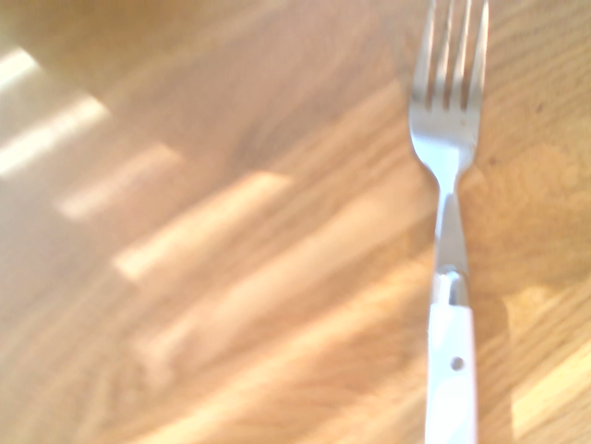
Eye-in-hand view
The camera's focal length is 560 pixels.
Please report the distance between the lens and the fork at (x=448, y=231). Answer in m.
0.197
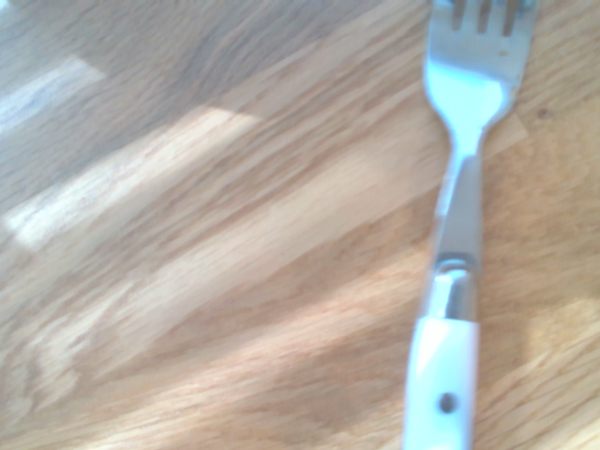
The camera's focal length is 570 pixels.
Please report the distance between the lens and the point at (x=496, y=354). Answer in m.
0.142
